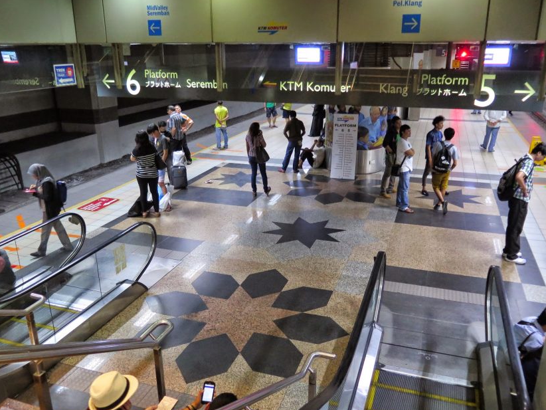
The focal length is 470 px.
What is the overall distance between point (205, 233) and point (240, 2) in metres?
4.27

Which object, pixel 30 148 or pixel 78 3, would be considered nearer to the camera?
pixel 78 3

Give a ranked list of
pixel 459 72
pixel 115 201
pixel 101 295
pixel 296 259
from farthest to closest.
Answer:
1. pixel 115 201
2. pixel 296 259
3. pixel 101 295
4. pixel 459 72

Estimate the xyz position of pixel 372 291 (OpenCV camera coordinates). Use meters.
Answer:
(0.99, 0.86, 4.70)

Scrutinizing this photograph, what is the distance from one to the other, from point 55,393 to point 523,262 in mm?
6397

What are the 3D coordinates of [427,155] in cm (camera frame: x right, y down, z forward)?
(301, -97, 922)

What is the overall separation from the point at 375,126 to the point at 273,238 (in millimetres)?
4914

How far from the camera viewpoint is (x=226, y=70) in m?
5.79

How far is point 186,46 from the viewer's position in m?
5.79

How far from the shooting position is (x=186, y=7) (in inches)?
216

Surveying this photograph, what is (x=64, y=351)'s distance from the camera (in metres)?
3.17

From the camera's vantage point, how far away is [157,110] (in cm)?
1698

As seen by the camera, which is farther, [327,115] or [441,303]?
[327,115]

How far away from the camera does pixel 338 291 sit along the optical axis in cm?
641

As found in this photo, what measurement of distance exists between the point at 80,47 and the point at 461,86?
4.73 m

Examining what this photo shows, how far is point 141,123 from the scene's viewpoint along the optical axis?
1485 cm

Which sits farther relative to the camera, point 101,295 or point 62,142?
point 62,142

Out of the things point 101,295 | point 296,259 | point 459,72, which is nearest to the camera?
point 459,72

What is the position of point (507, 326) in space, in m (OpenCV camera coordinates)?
(1.89, 0.98, 3.79)

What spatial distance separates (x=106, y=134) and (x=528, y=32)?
11.4 meters

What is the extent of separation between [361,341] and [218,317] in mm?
2000

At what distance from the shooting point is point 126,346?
3.86m

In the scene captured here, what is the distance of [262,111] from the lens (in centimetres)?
2375
